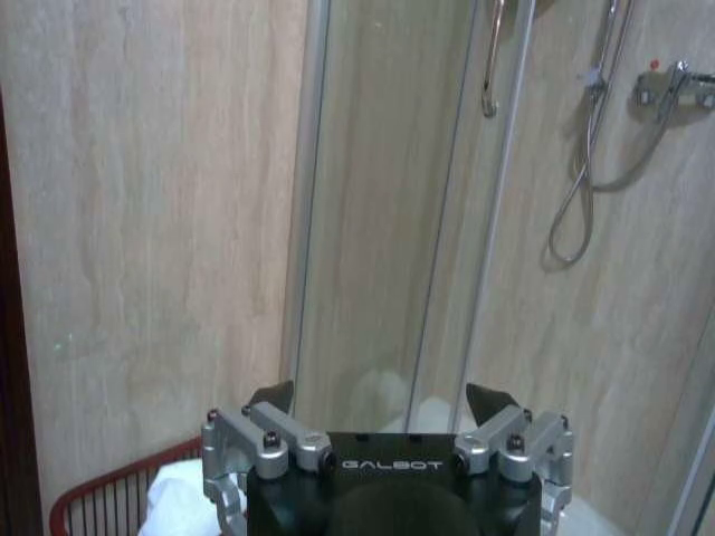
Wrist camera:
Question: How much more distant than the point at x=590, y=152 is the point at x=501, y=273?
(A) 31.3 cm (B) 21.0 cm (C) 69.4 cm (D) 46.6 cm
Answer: B

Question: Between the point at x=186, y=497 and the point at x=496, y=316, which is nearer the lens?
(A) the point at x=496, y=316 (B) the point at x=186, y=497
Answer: B

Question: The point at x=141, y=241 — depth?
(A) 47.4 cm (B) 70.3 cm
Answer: B

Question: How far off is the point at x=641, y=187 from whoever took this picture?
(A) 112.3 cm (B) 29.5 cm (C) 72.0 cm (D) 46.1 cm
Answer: A

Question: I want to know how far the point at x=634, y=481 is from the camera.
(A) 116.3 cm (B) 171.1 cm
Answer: A

